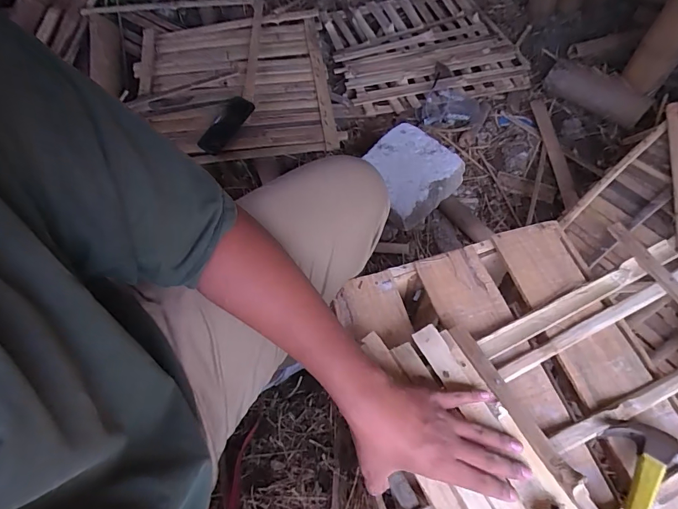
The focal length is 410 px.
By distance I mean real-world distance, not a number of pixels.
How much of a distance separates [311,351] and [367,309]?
16.6 centimetres

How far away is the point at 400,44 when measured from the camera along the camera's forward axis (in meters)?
1.196

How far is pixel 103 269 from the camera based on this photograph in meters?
0.338

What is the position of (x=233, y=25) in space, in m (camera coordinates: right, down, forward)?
(-0.289, -0.627, 1.129)

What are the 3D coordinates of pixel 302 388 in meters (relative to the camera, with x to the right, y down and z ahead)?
(-0.070, 0.257, 0.791)

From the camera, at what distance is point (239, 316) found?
0.413 meters

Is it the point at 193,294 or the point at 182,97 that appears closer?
the point at 193,294

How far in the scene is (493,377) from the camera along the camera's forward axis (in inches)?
18.38

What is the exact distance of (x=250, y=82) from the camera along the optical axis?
3.435 ft

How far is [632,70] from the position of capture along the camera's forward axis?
105.8 cm

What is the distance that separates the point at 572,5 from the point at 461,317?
1315 millimetres

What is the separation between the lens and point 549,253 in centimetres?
57.6

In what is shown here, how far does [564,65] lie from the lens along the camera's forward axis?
1.129m

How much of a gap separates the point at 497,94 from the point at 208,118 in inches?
30.99

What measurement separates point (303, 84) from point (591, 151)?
2.476ft

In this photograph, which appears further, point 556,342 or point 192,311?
point 556,342

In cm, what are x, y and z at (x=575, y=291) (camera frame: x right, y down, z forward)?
(30.5, 4.8, 53.2)

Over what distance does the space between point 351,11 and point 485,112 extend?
51.4cm

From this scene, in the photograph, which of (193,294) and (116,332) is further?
(193,294)

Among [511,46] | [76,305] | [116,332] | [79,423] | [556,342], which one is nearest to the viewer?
[79,423]

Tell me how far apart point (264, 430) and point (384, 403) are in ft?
1.592

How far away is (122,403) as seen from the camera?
12.53 inches

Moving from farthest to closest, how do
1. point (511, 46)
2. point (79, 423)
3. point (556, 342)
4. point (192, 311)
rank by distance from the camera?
point (511, 46)
point (556, 342)
point (192, 311)
point (79, 423)
